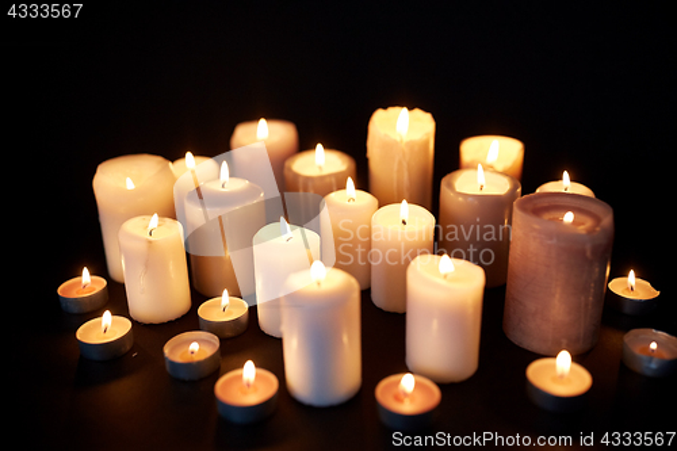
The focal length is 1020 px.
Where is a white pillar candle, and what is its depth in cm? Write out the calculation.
Pixel: (321, 336)
Edges: (320, 262), (324, 405)
Span in the image = √((324 − 320)² + (405 − 262)²) = 143 px
Real span ≈ 8.7 cm
Distance from the camera = focal length × real span / span in the image = 1020 × 8.7 / 143 = 62.1 cm
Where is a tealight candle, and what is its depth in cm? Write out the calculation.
Pixel: (406, 401)
Edges: (377, 401), (440, 400)
Span in the image = √((440 − 377)² + (401 − 400)²) = 63 px
Real span ≈ 3.8 cm
Distance from the camera = focal length × real span / span in the image = 1020 × 3.8 / 63 = 61.5 cm
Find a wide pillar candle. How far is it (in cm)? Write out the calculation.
Pixel: (557, 271)
Edges: (547, 354), (566, 194)
Span in the image = √((566 − 547)² + (354 − 194)²) = 161 px
Real span ≈ 10.4 cm
Distance from the camera = focal length × real span / span in the image = 1020 × 10.4 / 161 = 65.9 cm
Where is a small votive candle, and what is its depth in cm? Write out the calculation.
Pixel: (558, 383)
Edges: (527, 377), (589, 389)
Span in the image = √((589 − 527)² + (389 − 377)²) = 63 px
Real span ≈ 3.9 cm
Distance from the camera = focal length × real span / span in the image = 1020 × 3.9 / 63 = 63.1 cm
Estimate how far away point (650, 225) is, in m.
0.840
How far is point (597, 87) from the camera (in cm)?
94.0
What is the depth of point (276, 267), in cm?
67.6
